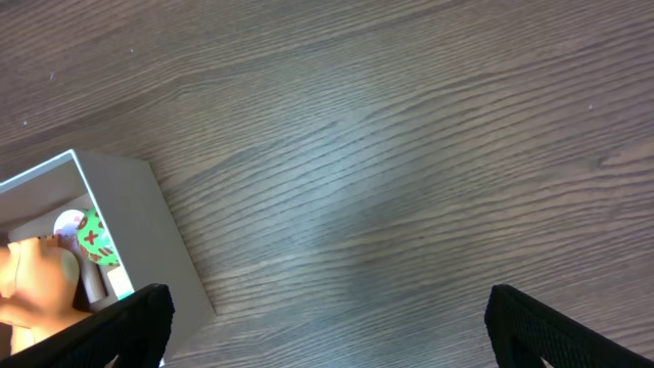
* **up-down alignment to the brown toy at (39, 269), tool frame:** Down: 0.13 meters
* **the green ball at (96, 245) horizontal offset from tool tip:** Left: 0.21 meters
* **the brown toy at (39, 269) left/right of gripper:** Left
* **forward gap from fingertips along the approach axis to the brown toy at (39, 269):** 0.17 meters
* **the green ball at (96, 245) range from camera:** 0.30 meters
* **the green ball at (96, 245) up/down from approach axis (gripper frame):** Down: 0.10 meters
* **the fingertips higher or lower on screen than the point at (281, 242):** Lower
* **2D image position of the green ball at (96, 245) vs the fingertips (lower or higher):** Higher
